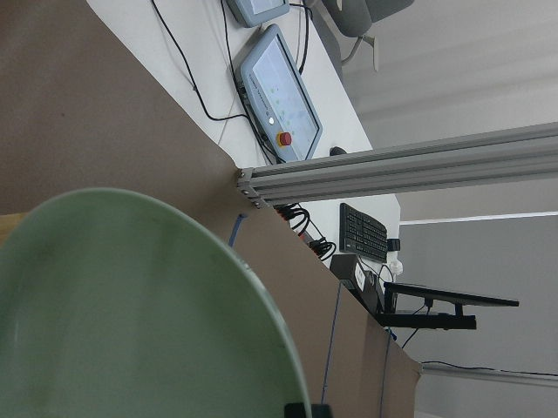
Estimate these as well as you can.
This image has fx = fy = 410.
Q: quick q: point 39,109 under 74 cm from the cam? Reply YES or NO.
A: YES.
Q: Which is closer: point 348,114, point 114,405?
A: That would be point 114,405.
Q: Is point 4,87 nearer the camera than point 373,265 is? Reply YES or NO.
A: YES.
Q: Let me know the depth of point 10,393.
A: 20.6 cm from the camera.
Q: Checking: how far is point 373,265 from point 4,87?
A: Straight line: 127.5 cm.
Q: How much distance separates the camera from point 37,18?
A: Approximately 35.8 cm.
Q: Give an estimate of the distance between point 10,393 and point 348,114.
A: I get 124.7 cm.
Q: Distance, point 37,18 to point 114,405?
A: Close to 33.7 cm.
